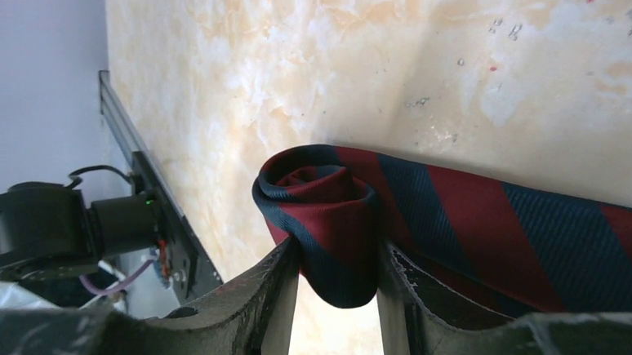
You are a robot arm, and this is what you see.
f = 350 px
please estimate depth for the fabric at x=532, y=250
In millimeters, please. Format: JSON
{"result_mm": 109}
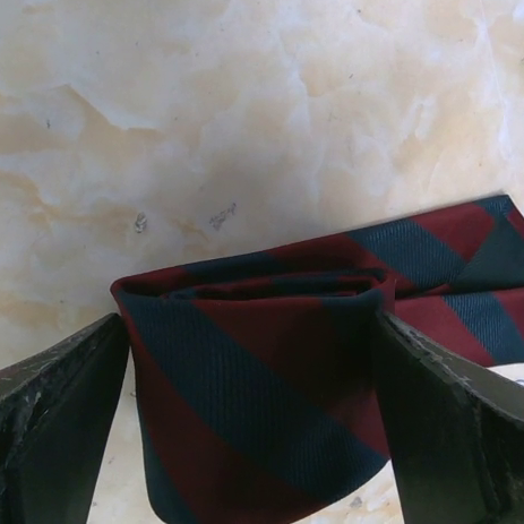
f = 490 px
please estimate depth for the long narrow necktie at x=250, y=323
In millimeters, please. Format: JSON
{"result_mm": 130}
